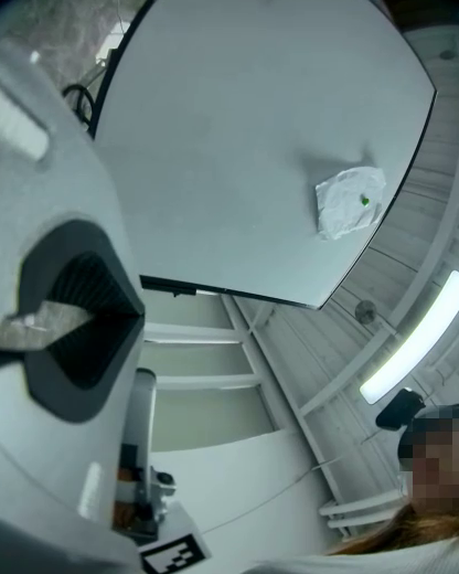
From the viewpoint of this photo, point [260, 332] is 9.0 feet away.
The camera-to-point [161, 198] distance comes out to 1.1 feet.
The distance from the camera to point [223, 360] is 7.6 feet.
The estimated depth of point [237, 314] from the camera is 11.0 feet.
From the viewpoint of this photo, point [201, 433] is 4.4 feet away.
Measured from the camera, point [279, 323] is 8.2 feet away.
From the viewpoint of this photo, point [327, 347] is 5.4 feet away.
